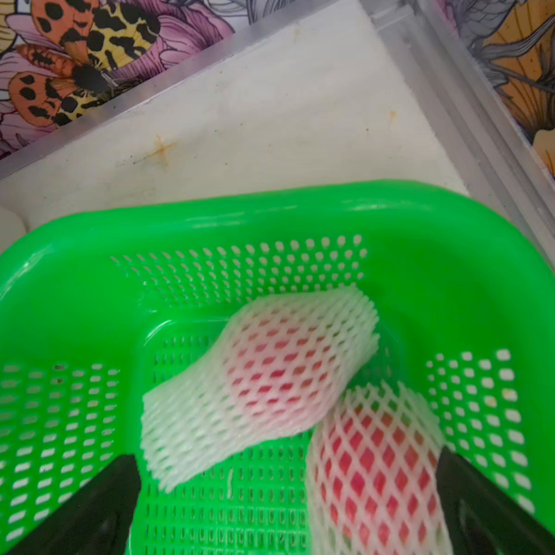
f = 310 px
Quick check: fingertips to the green basket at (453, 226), along the approach axis, how far?
6 cm

how much to nudge the hand left or right for the green basket
right 7 cm

does the netted apple fall within 10 cm of gripper tips
Reply YES or NO.
YES

